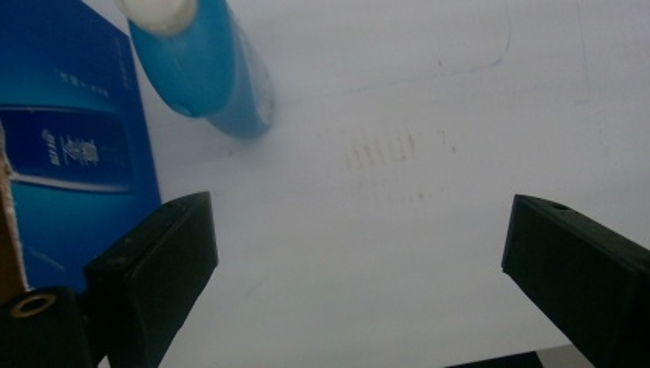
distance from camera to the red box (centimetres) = Not in this picture.
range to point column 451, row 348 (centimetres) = 35.9
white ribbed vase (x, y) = No white ribbed vase in this image.
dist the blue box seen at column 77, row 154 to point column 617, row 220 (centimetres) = 51.9
